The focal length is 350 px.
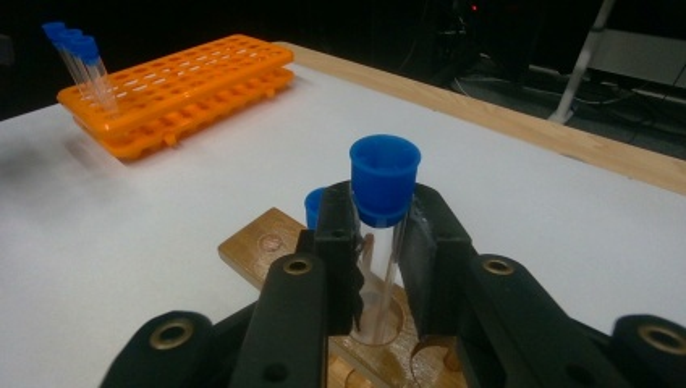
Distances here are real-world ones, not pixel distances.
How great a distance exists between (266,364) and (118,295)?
0.799ft

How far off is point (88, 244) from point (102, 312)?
0.072 meters

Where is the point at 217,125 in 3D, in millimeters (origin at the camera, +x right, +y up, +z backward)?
(-144, 79, -406)

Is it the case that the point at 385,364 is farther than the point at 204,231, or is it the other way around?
the point at 204,231

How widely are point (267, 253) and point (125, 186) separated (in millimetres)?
245

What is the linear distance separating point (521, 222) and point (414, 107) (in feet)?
0.651

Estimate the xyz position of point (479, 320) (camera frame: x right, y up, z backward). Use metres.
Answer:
(0.025, -0.023, -0.063)

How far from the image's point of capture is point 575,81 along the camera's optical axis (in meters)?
1.415

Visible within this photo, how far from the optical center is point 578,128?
150.6 centimetres

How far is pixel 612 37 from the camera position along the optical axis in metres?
1.308

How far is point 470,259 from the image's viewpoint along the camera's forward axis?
73 mm

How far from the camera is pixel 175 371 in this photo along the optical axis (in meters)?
0.049

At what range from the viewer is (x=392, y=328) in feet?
0.394

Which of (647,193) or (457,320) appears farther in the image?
(647,193)

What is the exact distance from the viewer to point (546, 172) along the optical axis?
32.4 cm

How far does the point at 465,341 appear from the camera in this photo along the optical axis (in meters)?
0.073

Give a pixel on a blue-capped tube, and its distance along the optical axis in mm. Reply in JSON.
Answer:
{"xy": [384, 210], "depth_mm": 80}

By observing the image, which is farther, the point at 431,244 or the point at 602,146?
the point at 602,146
